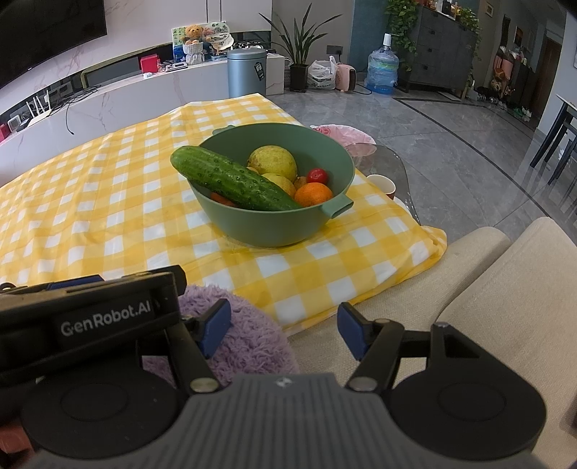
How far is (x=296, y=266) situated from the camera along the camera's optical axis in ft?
0.943

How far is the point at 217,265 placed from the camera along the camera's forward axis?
28.4 centimetres

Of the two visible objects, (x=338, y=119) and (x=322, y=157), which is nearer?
(x=322, y=157)

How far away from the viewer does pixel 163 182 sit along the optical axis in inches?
15.48

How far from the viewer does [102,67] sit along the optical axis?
1256mm

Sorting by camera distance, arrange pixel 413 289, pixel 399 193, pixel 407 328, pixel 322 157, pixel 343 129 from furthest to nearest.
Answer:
pixel 343 129 → pixel 399 193 → pixel 322 157 → pixel 413 289 → pixel 407 328

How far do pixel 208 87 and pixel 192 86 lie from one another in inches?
4.37

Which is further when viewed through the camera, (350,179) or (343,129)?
(343,129)

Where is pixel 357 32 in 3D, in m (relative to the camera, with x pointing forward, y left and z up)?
(1.805, -0.646, 1.876)

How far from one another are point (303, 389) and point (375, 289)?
0.264 metres

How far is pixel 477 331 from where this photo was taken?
8.74 inches

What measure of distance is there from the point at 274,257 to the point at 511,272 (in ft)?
0.923

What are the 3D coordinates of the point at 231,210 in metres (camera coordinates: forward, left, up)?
(0.242, 0.048, 0.029)

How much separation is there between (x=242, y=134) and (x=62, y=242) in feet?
1.041

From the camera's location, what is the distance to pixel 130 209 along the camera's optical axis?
352 mm

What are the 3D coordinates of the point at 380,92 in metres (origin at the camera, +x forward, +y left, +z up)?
(2.021, -0.842, 1.330)

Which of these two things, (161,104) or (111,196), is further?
(161,104)

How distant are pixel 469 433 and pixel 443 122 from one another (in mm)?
2339

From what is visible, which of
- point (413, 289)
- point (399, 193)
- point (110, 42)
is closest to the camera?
point (413, 289)

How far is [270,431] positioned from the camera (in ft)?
0.138

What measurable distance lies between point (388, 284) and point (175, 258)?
0.819 ft

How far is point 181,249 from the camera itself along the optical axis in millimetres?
299

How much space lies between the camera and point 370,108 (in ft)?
5.716
